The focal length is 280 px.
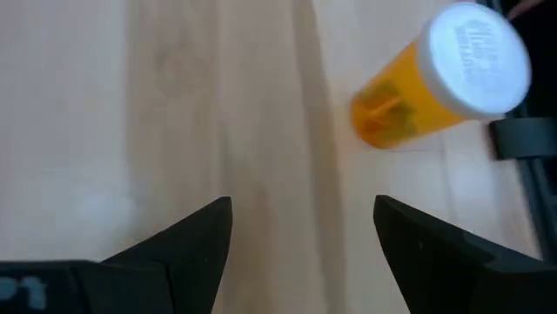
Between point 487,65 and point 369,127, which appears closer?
point 487,65

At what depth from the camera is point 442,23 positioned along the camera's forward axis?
98 millimetres

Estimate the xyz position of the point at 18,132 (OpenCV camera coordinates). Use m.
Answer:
(-0.123, -0.013, 0.131)

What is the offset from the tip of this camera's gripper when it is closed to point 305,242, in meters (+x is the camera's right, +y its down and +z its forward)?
(0.003, 0.026, 0.045)

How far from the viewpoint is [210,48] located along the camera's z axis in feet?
0.531

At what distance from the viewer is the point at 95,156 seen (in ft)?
0.449

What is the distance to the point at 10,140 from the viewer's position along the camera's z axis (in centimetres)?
12.9

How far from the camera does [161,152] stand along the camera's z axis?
145mm

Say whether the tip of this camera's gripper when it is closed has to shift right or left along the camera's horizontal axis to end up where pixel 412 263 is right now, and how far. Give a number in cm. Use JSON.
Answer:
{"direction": "right", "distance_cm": 2.8}

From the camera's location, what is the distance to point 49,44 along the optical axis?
5.54 inches

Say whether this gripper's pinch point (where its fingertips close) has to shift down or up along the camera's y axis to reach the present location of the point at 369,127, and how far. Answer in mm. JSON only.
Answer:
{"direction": "up", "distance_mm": 37}

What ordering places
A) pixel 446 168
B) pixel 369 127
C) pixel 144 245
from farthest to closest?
pixel 446 168 > pixel 369 127 > pixel 144 245

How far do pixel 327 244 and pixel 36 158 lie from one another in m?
0.151

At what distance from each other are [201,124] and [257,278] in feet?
0.284

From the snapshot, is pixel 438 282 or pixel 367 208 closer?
pixel 438 282

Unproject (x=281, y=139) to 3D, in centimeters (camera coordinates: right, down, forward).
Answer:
(0.0, -1.1, 16.2)

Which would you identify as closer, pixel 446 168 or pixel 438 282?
pixel 438 282

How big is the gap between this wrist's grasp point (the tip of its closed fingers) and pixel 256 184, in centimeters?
5.1

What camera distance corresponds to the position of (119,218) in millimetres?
135

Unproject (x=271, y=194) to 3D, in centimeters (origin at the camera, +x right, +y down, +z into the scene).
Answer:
(-0.5, 1.9, 15.5)

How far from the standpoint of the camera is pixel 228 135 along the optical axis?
0.155 meters

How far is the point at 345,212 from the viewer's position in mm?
164

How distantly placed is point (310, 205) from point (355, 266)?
0.043m

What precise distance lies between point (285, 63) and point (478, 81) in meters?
0.105

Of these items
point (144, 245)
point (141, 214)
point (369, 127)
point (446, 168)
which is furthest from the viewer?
point (446, 168)

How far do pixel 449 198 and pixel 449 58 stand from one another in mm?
118

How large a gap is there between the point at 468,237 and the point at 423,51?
0.065m
